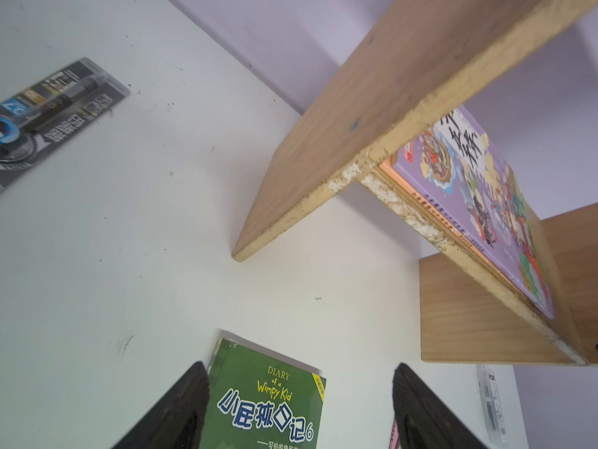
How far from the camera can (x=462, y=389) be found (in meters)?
0.49

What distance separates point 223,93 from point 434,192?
0.36 m

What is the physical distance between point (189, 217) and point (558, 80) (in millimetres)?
578

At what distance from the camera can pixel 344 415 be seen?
1.068 ft

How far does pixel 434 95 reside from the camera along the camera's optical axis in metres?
0.12

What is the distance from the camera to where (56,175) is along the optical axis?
0.24 metres

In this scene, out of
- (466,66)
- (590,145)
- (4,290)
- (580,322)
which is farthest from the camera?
(590,145)

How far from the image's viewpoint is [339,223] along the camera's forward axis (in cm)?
45.3

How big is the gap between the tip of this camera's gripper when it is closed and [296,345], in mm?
248

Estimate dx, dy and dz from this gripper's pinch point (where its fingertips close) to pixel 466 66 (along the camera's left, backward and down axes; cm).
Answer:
(-6.9, -1.2, -11.4)

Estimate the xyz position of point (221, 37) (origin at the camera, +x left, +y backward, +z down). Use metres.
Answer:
(0.136, -0.447, -0.305)

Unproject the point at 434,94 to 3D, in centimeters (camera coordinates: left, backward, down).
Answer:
(-6.3, -11.7, -5.6)

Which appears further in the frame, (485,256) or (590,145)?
(590,145)

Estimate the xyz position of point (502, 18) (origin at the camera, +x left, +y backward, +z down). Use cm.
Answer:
(-8.1, -10.1, -7.6)

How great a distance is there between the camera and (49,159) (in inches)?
9.70

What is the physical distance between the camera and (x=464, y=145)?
24.2 centimetres

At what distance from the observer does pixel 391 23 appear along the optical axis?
228 mm

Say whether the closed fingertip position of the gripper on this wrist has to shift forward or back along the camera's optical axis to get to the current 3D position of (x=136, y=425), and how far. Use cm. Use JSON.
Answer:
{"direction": "back", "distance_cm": 3.1}

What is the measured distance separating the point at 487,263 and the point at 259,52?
18.15 inches

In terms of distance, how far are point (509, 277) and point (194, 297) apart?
303mm

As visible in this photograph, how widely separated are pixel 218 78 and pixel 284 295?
33.9 cm

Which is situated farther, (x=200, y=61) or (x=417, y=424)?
(x=200, y=61)

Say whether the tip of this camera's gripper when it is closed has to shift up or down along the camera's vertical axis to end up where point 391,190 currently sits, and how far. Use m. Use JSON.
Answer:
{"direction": "up", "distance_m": 0.073}

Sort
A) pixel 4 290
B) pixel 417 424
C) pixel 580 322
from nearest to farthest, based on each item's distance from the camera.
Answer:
pixel 417 424
pixel 4 290
pixel 580 322

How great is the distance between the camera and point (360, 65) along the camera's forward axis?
0.24 m

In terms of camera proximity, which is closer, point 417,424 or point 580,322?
point 417,424

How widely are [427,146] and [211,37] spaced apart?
0.43 meters
